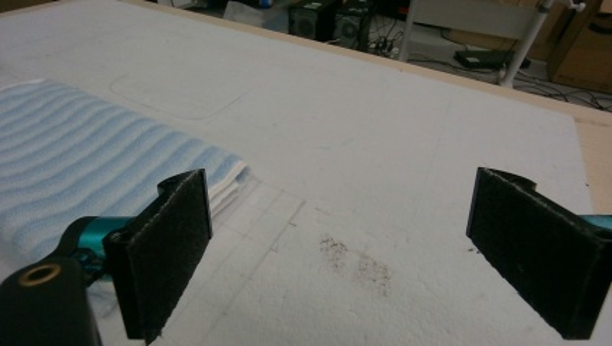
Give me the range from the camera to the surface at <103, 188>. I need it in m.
The surface at <103, 188> has a depth from the camera of 0.233 metres.
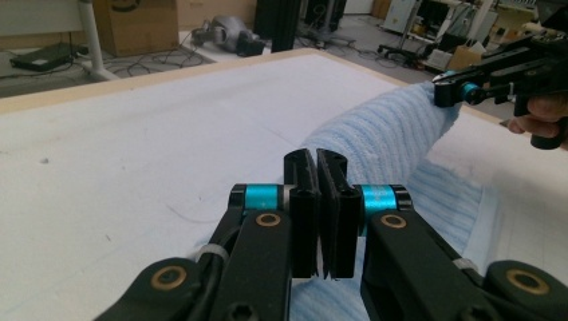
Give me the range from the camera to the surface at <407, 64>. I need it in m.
The surface at <407, 64> has a depth from the camera of 3.283 metres.
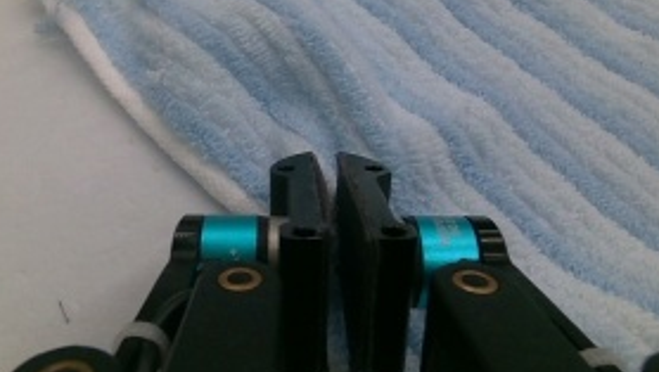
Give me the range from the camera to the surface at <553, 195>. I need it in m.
The surface at <553, 195> has a depth from the camera of 0.127 metres.
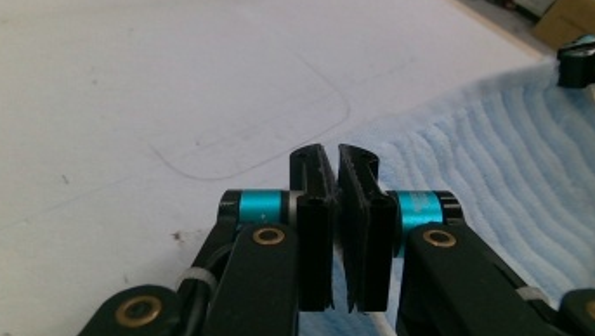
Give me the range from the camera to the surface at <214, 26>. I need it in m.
The surface at <214, 26> has a depth from the camera of 0.289 metres.
